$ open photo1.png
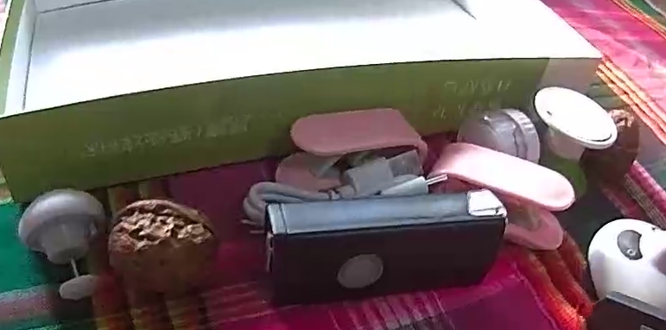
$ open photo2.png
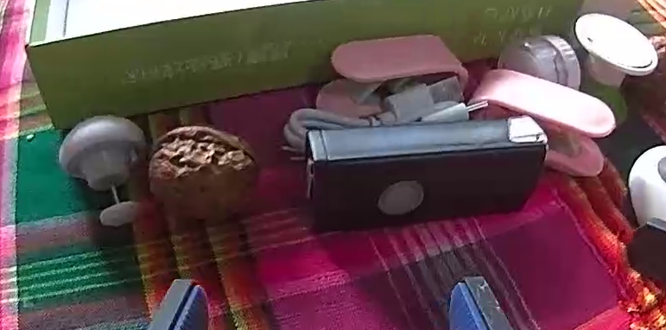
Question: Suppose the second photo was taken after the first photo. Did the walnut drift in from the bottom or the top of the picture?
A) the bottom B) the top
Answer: A) the bottom

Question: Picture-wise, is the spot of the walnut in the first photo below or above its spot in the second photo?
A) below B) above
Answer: A) below

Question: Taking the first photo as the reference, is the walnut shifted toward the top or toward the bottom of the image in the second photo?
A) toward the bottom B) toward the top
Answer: B) toward the top

